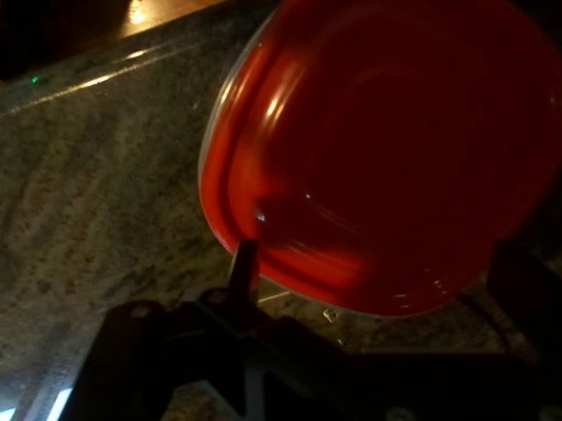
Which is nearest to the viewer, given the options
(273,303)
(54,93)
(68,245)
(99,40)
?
(54,93)

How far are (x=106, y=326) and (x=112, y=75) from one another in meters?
0.20

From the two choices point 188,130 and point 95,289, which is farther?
point 95,289

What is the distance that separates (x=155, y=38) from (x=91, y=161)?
0.285 feet

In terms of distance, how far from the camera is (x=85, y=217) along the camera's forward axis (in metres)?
0.29

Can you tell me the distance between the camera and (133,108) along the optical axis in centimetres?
26.7

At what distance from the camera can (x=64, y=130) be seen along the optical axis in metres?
0.27

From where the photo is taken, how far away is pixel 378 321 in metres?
0.36

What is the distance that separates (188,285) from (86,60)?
0.542ft

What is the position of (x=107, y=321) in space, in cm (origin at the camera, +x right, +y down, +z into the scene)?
(-4.2, 2.7, 10.6)

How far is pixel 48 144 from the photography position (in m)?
0.27

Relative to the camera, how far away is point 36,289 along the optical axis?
0.31m

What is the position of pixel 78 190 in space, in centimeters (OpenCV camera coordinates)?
(-13.2, -1.3, 28.4)

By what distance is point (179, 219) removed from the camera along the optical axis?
300 mm

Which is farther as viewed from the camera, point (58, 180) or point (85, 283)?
point (85, 283)

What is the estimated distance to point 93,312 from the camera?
1.056 ft

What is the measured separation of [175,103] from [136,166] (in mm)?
49

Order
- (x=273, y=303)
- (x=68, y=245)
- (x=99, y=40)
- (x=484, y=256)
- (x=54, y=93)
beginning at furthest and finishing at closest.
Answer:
1. (x=99, y=40)
2. (x=273, y=303)
3. (x=68, y=245)
4. (x=54, y=93)
5. (x=484, y=256)

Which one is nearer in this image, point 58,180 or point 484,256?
point 484,256

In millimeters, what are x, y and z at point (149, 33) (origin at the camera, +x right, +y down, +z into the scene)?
(-78, -105, 257)

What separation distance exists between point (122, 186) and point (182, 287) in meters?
0.09

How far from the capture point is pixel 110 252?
30.4 cm

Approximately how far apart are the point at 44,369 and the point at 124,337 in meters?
0.30
